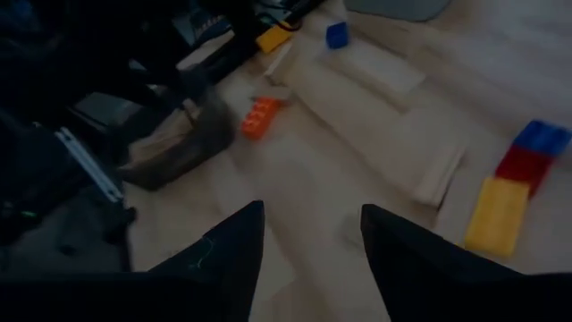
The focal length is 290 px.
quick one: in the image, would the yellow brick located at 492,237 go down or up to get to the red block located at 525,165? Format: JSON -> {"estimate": "up"}
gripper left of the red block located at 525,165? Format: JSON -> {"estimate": true}
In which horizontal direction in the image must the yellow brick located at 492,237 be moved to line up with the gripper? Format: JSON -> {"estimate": "left"}
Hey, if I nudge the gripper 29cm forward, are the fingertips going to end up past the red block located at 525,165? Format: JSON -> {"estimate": true}
